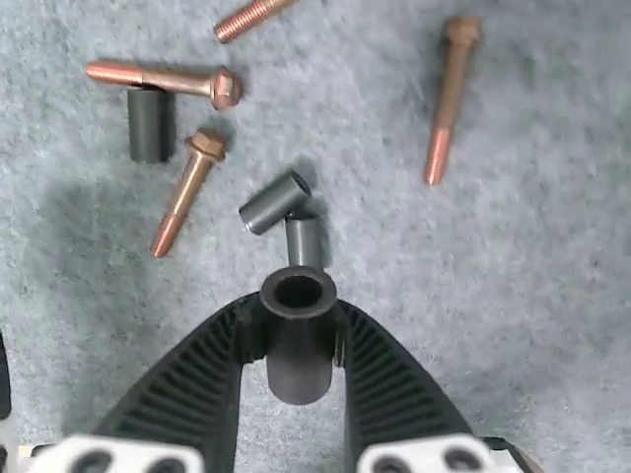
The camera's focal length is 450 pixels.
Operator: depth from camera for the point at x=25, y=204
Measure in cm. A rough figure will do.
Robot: 24 cm or so.
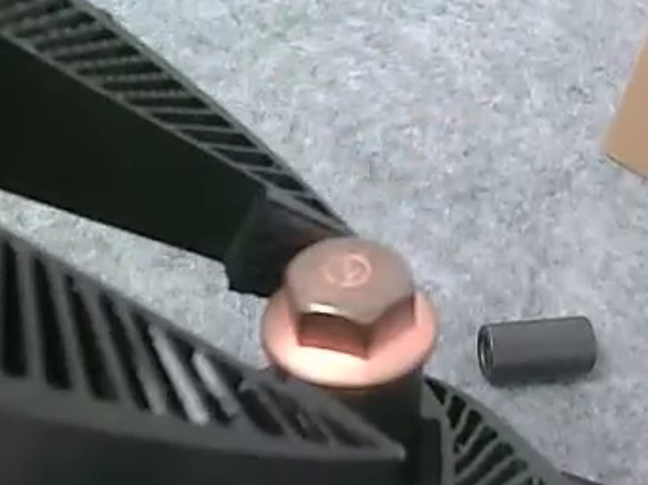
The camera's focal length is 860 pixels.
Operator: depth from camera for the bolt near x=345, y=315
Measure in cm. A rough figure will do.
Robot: 10 cm or so.
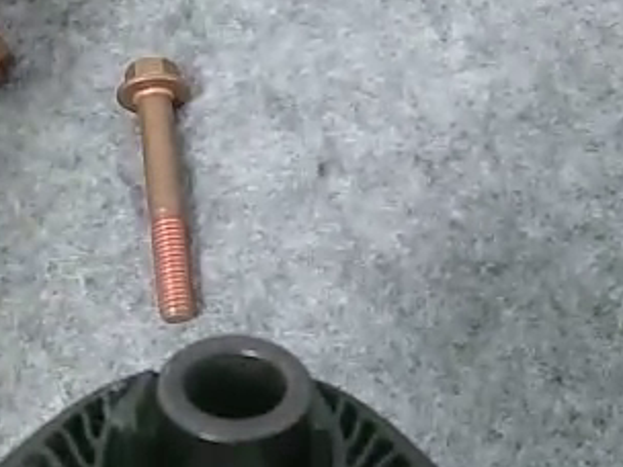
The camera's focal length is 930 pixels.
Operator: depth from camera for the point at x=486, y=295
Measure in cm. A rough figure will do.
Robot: 23 cm or so.
